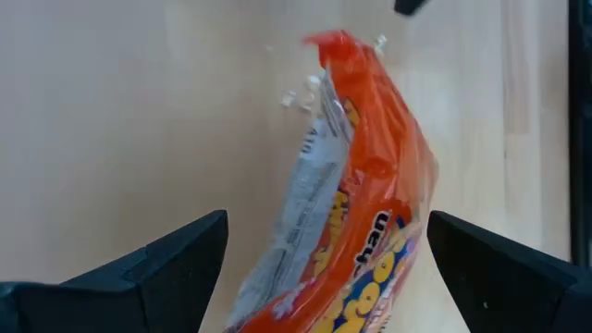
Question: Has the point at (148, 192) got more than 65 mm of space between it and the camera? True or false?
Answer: True

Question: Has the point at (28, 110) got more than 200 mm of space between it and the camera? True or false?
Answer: False

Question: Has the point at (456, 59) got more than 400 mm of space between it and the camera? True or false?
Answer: False

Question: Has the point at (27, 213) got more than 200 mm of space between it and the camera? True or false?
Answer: False

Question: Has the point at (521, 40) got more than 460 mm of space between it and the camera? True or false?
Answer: False

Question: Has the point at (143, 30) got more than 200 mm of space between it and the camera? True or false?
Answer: False

